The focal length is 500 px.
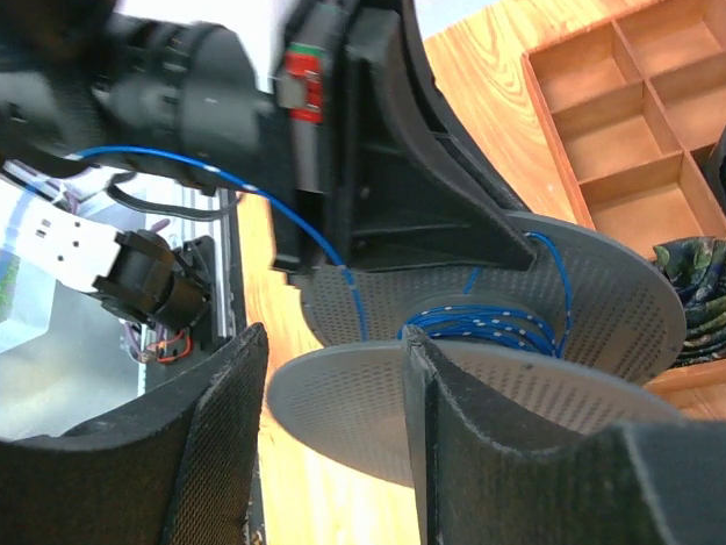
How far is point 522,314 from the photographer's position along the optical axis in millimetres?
232

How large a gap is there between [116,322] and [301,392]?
21.08 inches

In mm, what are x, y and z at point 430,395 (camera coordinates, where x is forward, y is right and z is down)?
(97, 13, 24)

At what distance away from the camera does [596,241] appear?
19.9 centimetres

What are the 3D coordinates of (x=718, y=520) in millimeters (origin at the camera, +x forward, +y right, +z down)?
(30, 22, 15)

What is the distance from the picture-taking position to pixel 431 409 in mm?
94

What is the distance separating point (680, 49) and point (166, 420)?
1.919 ft

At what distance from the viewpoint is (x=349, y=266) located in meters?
0.204

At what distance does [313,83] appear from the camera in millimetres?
130

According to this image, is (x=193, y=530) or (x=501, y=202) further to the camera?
(x=501, y=202)

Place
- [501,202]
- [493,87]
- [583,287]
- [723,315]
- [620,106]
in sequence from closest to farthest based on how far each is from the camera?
1. [501,202]
2. [583,287]
3. [723,315]
4. [620,106]
5. [493,87]

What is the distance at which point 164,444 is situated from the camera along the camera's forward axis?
0.224 ft

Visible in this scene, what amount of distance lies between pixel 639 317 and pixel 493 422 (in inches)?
7.35

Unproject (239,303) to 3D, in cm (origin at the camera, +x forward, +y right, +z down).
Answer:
(59.2, -14.6, 3.7)

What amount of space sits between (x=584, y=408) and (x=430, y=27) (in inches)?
23.86

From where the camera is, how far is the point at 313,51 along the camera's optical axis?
12.7cm

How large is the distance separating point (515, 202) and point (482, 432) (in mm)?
142

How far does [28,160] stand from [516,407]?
0.202m

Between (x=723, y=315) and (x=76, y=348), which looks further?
(x=76, y=348)

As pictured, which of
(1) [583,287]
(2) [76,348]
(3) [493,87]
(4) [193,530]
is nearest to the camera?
(4) [193,530]

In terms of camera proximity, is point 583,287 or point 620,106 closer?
point 583,287

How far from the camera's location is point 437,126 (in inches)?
6.96

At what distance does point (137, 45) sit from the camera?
16.4 cm
